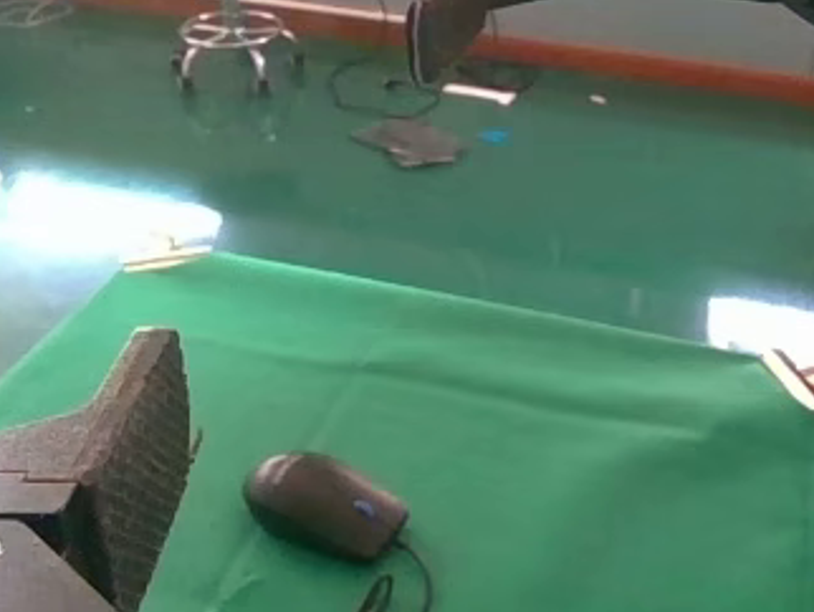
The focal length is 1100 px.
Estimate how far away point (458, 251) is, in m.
2.520
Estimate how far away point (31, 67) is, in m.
3.436
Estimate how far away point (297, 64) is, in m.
3.413
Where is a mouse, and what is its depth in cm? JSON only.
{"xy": [322, 504], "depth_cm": 66.9}
